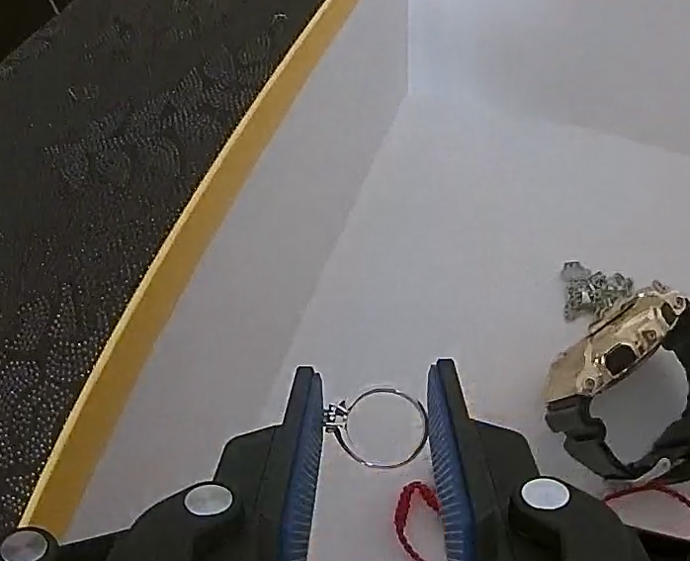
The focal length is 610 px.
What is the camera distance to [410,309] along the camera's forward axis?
23.2 cm

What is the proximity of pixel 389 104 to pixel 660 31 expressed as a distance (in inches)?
5.02

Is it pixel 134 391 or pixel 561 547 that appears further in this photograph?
pixel 134 391

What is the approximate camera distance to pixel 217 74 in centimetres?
31.8

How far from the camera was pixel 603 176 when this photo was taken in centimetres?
26.3

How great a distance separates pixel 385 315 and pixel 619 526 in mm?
163

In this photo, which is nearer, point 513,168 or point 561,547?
point 561,547

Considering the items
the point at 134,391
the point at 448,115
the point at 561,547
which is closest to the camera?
the point at 561,547

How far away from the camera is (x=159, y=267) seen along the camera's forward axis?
0.12m

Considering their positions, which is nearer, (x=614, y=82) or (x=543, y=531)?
(x=543, y=531)

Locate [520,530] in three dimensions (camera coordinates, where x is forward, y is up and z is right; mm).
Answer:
(76, -35, 24)

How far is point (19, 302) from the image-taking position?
0.24m

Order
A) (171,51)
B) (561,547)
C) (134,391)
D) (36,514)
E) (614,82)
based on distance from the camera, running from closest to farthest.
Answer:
(561,547) → (36,514) → (134,391) → (614,82) → (171,51)

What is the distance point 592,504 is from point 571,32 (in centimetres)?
22.3

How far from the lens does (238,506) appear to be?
8.0 cm

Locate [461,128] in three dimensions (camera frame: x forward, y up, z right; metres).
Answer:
(0.282, 0.073, 0.056)

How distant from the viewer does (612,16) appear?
0.730ft

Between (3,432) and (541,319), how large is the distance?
219 millimetres

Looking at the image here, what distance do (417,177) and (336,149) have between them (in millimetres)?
60

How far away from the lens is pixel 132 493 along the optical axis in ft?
0.42

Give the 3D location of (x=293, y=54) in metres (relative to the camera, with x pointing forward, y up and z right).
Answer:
(0.157, 0.061, -0.014)

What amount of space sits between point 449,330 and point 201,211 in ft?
0.40

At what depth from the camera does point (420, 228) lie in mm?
252
